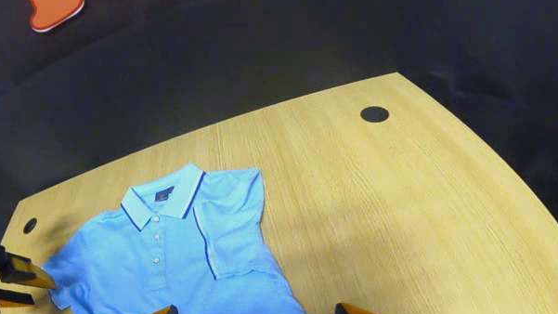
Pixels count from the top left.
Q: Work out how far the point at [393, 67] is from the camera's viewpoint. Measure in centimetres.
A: It's 60.8 centimetres away.
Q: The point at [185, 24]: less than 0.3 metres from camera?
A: Nope
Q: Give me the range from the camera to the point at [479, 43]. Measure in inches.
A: The point at [479, 43] sits about 21.3 inches away.
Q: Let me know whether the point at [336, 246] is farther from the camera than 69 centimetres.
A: Nope
